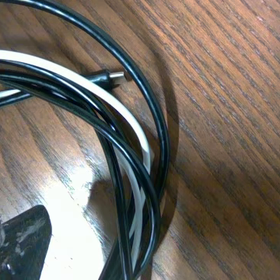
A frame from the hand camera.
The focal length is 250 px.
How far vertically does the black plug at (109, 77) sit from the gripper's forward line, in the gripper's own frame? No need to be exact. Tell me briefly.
2 inches up relative to the gripper axis.
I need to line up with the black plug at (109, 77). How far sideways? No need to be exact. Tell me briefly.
Estimate: 1 inch left.
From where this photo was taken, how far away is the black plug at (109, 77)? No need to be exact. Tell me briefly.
The depth is 5 inches.
